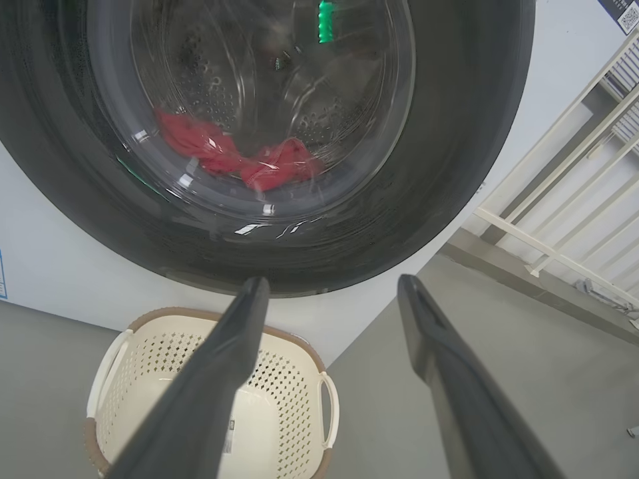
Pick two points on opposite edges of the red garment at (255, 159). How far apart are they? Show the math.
Physical span ≈ 19.9 cm
Endpoints: (165, 140), (319, 173)
Span in pixels = sqrt((319 - 165)^2 + (173 - 140)^2) = 157 px
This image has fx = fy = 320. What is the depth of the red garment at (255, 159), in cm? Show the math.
Depth = focal length * physical span / span in pixels = 320 * 19.9 / 157 = 40.6 cm
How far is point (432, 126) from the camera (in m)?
0.315
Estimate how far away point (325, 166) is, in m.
0.434
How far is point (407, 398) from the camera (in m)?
0.778
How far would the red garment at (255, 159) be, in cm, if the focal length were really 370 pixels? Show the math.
Depth = focal length * physical span / span in pixels = 370 * 19.9 / 157 = 46.9 cm
